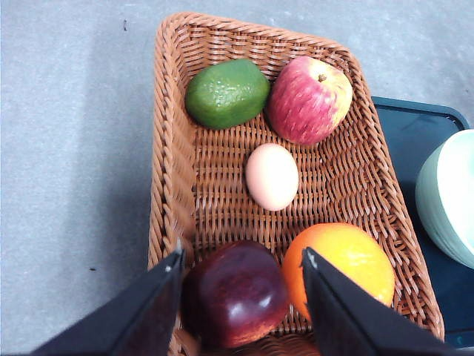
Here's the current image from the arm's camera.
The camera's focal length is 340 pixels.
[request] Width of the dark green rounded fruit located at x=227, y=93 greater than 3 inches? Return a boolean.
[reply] False
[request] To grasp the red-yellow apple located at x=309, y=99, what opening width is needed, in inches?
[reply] 2.6 inches.
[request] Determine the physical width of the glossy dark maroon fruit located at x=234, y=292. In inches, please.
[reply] 2.6 inches.
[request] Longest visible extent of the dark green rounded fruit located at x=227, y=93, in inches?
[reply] 3.0 inches.
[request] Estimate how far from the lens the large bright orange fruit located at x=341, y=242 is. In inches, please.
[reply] 9.2 inches.
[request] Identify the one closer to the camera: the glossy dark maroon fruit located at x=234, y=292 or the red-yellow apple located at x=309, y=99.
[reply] The glossy dark maroon fruit.
